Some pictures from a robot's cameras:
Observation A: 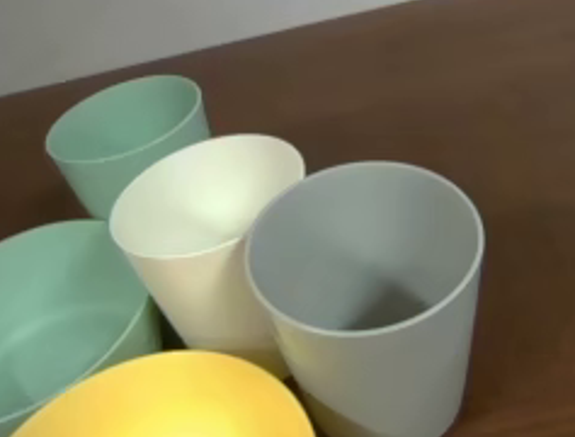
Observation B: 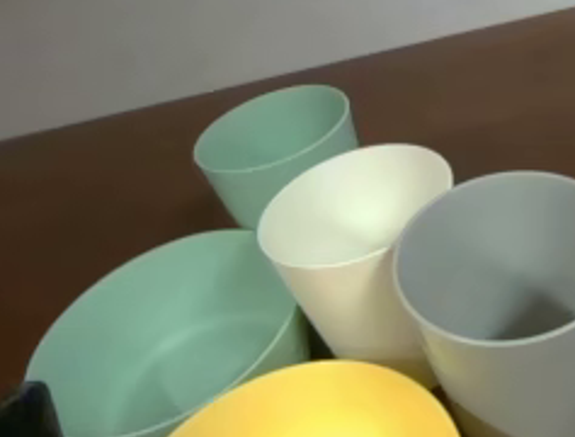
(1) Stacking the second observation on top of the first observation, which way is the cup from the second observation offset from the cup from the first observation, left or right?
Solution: Right
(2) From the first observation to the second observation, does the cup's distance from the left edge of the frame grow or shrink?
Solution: Grow
